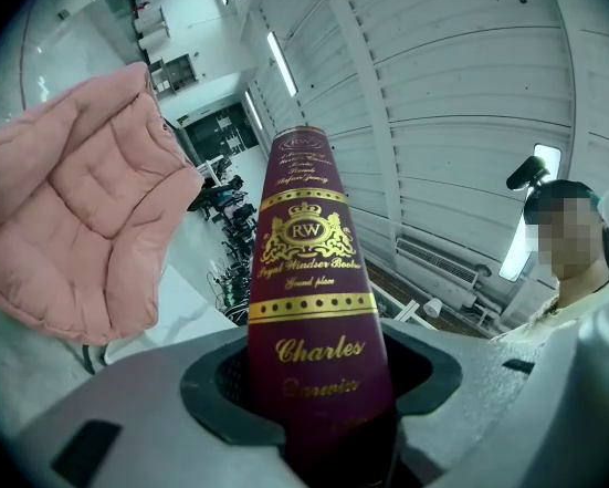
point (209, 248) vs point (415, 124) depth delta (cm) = 173
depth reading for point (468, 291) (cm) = 154
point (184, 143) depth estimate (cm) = 460
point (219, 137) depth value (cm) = 491
